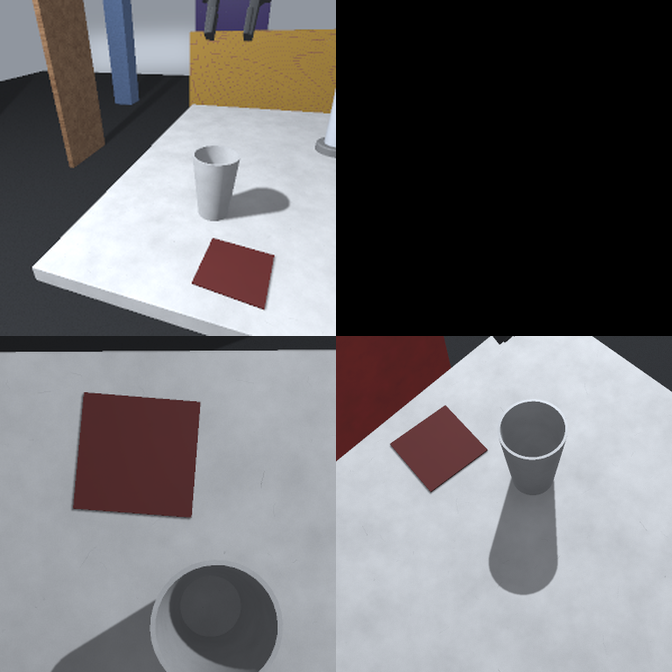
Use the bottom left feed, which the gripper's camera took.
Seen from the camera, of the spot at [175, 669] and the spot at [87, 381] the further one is the spot at [87, 381].
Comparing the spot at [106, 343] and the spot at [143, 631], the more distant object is the spot at [106, 343].
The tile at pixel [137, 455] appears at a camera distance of 16.8 in.
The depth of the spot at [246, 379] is 17.0 in.
